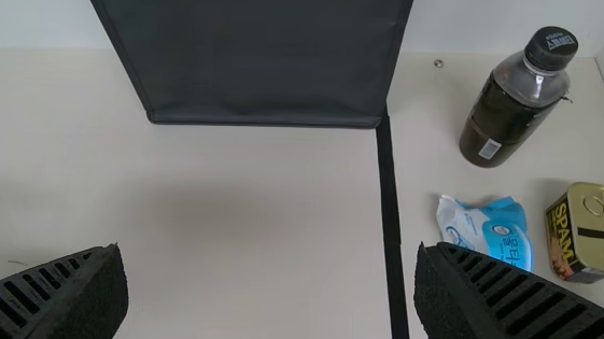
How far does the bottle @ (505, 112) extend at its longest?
0.170 m

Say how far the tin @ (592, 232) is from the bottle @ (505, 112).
0.157 m

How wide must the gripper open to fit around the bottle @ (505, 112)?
0.074 m

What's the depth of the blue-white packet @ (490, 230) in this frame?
0.429 m

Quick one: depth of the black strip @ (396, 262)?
0.470 m

